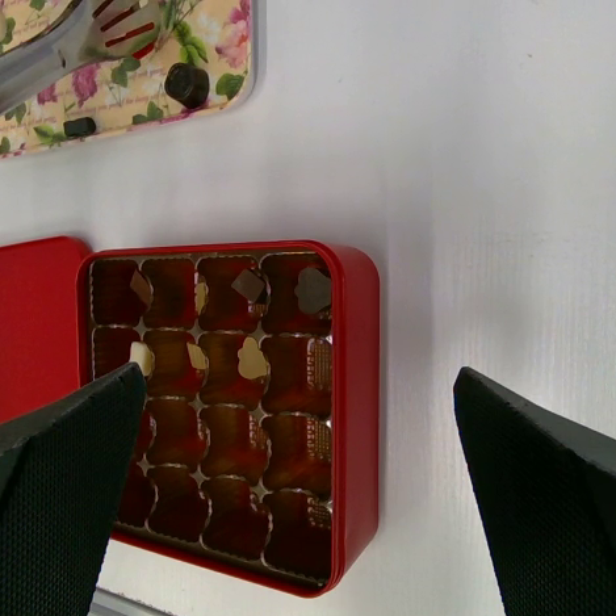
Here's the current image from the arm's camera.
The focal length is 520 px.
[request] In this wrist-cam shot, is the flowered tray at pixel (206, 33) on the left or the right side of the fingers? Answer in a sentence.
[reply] The side of the gripper that the flowered tray at pixel (206, 33) is on is the left.
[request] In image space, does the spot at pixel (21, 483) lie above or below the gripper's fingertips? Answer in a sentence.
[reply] The spot at pixel (21, 483) appears below the gripper's fingertips in the camera image.
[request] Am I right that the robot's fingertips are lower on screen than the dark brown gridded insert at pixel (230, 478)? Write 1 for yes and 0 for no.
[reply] 0.
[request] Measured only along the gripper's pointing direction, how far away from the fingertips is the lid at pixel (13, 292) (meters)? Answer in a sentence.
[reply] Counting only the direction the gripper points, the lid at pixel (13, 292) is ahead of the jaw tips by 0.218 m.
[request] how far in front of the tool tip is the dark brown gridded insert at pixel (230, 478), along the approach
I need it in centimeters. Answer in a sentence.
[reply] The fingertips would come level with the dark brown gridded insert at pixel (230, 478) after a forward move of 3.6 cm.
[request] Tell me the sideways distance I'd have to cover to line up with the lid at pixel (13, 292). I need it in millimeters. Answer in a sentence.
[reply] With respect to the gripper tips, the lateral displacement of the lid at pixel (13, 292) is 254 mm to the left.
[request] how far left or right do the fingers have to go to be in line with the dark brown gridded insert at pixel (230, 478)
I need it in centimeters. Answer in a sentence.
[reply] Measured sideways from the fingers, the position of the dark brown gridded insert at pixel (230, 478) is 4.2 cm to the left.
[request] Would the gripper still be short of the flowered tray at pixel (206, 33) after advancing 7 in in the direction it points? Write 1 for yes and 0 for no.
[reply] 1
